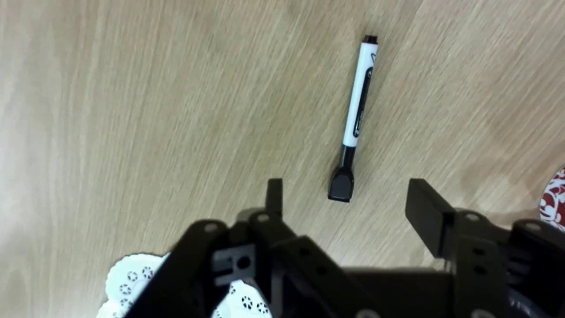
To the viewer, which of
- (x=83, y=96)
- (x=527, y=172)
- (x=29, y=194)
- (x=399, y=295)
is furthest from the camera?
(x=29, y=194)

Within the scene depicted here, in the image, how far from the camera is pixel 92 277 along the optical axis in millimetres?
326

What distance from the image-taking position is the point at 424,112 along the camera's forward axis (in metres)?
0.22

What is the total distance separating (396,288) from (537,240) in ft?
0.18

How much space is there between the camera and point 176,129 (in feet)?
0.82

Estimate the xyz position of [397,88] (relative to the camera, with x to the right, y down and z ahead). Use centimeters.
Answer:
(7.5, -4.8, 21.5)

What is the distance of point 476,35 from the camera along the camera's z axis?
19.7 cm

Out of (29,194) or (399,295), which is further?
(29,194)

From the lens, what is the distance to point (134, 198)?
28.0 centimetres

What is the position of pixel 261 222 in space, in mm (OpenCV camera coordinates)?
(-9, 23, 118)

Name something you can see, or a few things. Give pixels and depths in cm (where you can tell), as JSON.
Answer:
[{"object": "mug", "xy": [556, 200]}, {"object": "black sharpie", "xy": [355, 111], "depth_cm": 21.9}, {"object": "doily", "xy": [128, 277], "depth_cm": 31.4}]

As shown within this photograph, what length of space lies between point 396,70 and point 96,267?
0.33m

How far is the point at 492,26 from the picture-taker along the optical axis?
194mm

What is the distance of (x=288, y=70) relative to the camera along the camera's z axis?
220 mm

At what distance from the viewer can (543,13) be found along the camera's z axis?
0.19 meters

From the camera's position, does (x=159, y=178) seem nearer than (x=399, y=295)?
No

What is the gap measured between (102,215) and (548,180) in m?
0.35

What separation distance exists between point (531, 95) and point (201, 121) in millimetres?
222
